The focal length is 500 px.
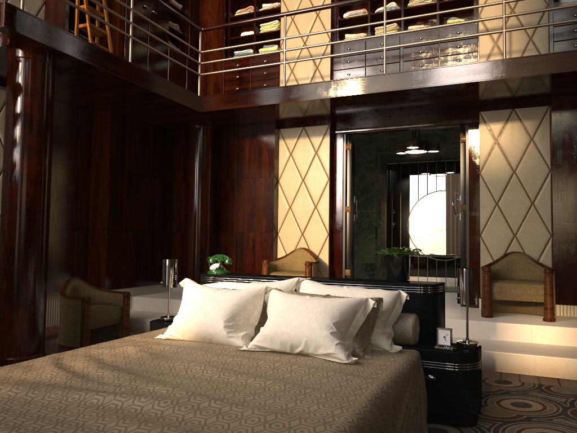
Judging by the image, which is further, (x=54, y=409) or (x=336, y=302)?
(x=336, y=302)

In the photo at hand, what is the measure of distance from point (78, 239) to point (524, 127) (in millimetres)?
4409

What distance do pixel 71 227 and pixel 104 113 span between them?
120cm

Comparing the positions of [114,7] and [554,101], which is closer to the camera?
[554,101]

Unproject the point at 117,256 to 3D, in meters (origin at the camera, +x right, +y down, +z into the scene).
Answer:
(-1.76, 0.41, 5.15)

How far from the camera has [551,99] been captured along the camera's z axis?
4428mm

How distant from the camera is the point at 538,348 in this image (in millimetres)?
3618

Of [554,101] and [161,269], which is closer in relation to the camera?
[554,101]

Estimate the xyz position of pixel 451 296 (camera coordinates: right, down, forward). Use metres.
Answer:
(1.91, 0.93, 5.85)

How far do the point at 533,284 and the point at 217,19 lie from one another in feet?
14.9

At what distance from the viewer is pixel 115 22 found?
16.6 ft

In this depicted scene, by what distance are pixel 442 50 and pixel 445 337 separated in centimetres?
347

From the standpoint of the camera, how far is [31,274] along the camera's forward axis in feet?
11.2

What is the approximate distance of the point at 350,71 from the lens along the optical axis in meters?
5.35

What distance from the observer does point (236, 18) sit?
6106mm

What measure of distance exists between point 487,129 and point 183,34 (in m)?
3.69

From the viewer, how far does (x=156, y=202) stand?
226 inches

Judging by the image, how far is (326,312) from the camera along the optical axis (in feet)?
7.17

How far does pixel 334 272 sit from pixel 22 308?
120 inches

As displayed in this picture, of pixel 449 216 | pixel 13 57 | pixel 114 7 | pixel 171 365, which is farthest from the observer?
pixel 449 216

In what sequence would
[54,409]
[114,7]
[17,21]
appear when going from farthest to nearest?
[114,7]
[17,21]
[54,409]

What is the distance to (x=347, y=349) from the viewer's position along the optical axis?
2.14m

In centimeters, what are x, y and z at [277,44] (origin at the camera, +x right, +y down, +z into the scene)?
(-13, -208, 607)
